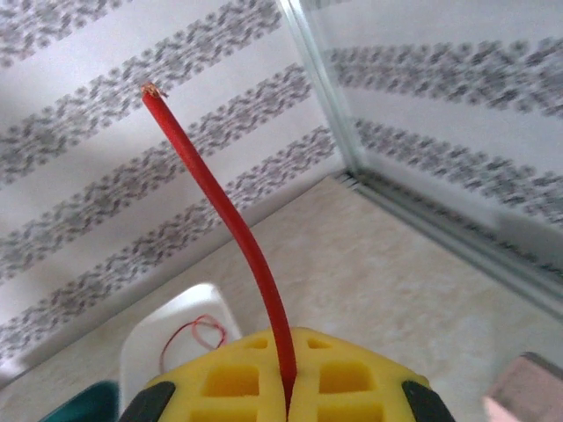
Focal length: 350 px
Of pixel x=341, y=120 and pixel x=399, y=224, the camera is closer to pixel x=399, y=224.
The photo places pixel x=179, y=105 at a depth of 0.599 meters.
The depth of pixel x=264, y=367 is 0.069 meters.
